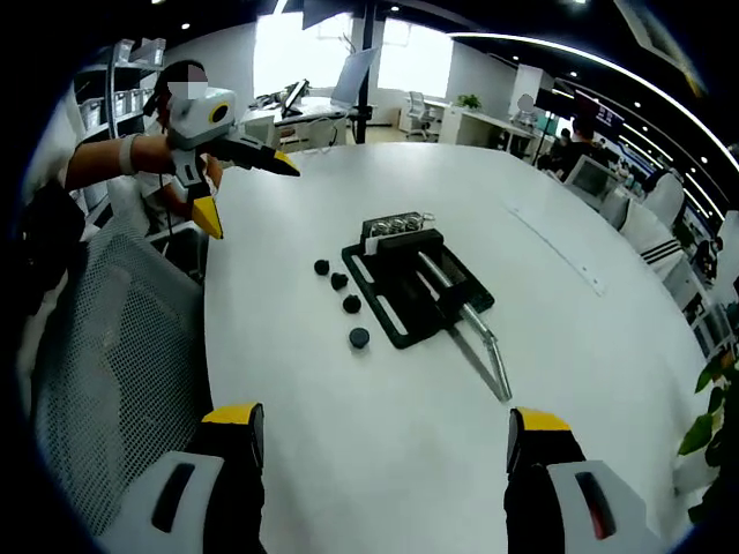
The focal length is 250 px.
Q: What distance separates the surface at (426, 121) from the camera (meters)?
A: 3.109m
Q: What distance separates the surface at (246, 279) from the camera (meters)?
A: 0.260m
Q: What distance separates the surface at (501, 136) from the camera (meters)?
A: 2.762m
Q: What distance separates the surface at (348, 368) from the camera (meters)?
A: 0.205m
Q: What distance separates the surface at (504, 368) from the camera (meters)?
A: 0.195m
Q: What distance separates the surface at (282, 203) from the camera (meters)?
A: 0.380m
